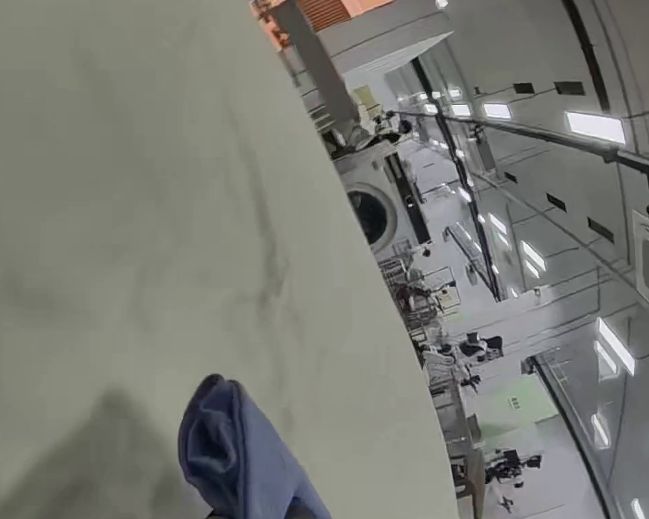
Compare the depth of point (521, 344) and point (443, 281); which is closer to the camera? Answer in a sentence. Point (521, 344) is closer to the camera.
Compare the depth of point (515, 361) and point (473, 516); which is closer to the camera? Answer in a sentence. Point (473, 516) is closer to the camera.
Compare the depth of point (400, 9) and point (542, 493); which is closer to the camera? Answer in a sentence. Point (542, 493) is closer to the camera.
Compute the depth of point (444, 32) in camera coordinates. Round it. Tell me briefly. Estimated at 6.0m.
